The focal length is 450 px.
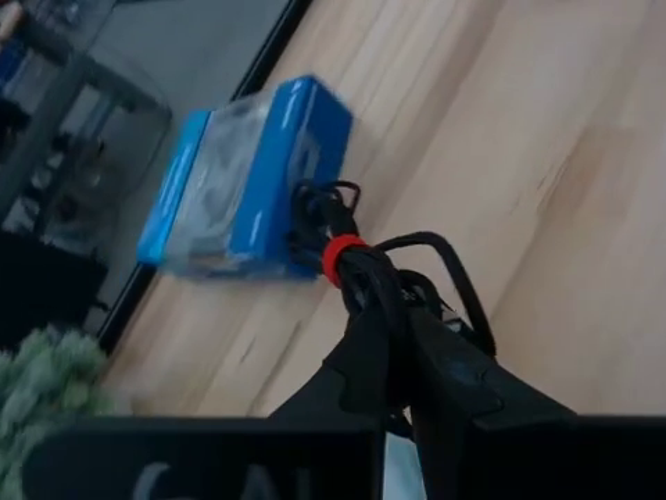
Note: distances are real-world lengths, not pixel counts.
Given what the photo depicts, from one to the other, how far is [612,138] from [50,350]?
472 mm

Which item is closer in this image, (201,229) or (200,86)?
(201,229)

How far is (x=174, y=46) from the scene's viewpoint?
2893 millimetres

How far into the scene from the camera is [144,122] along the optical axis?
8.963 ft

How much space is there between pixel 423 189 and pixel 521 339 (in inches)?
5.51

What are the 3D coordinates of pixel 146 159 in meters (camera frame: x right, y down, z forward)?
(-1.036, -0.507, 2.565)

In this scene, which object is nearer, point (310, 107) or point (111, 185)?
point (310, 107)

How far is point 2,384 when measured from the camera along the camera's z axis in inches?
14.78

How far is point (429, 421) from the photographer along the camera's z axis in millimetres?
78

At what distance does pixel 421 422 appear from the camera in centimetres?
8.4

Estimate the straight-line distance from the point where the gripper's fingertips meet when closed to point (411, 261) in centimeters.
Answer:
23.3

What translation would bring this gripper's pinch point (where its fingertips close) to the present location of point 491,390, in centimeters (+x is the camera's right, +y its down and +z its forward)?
(0.7, 0.1, -4.4)

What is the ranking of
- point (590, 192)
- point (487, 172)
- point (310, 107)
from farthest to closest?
point (310, 107) → point (487, 172) → point (590, 192)

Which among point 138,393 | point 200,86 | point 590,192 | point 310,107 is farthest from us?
point 200,86

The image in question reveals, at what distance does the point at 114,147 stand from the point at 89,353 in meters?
2.737

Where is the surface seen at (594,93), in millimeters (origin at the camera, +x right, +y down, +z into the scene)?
(179, -107, 296)

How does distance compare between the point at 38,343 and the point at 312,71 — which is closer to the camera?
the point at 38,343

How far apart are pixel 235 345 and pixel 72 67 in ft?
8.609

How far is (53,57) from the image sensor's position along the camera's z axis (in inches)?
94.91

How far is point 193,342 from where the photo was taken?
451mm

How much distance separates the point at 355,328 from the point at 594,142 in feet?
0.886

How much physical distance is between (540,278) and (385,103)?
0.223 m

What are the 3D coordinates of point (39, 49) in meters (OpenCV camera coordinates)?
(-1.489, -1.021, 2.363)

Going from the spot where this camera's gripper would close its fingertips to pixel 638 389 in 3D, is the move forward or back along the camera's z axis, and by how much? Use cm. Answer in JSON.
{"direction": "forward", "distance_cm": 11.7}

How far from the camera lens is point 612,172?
271 mm

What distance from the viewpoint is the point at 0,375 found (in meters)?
0.382

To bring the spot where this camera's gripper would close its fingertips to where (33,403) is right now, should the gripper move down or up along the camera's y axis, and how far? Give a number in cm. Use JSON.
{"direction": "down", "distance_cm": 10.0}
